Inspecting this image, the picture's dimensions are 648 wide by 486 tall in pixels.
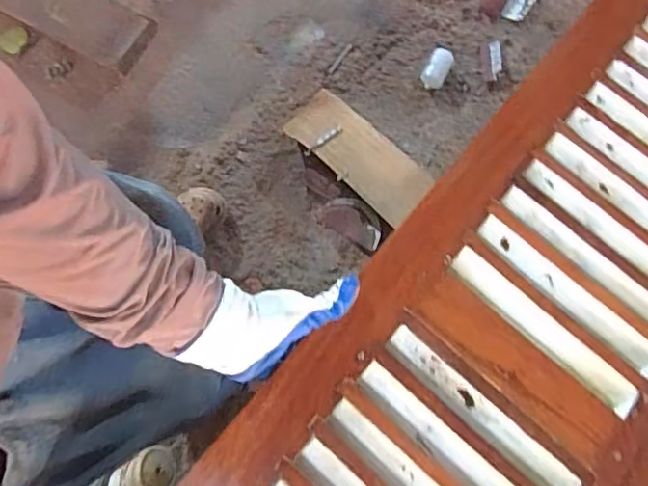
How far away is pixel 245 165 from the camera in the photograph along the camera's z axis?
1.338m

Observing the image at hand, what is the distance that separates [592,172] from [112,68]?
1.193 metres

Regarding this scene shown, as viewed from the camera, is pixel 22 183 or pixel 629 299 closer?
pixel 22 183

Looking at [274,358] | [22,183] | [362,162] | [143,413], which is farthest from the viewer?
[362,162]

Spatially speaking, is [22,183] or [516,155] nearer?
[22,183]

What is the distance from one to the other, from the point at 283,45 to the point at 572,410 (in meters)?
1.126

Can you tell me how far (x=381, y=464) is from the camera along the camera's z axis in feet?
1.705

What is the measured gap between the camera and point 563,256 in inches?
21.35

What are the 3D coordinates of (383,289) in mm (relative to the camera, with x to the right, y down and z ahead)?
(59, 41, 535)

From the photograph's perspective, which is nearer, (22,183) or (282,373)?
(22,183)

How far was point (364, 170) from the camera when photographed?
4.092ft

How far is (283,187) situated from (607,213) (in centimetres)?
86.5

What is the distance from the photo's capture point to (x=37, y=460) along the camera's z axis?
0.542 m

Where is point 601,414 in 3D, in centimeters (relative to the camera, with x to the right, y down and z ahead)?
(25.3, 15.2, 50.7)

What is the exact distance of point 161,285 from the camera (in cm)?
41.1

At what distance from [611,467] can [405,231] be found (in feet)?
0.901

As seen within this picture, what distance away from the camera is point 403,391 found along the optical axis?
1.743ft

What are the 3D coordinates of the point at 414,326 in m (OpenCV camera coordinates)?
(0.087, 0.075, 0.531)

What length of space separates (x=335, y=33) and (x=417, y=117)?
0.306 m

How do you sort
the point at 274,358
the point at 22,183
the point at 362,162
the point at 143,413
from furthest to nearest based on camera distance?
the point at 362,162 → the point at 143,413 → the point at 274,358 → the point at 22,183

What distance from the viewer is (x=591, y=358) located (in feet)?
1.711

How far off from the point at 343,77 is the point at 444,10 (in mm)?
316

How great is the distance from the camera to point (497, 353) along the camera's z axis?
52.1cm
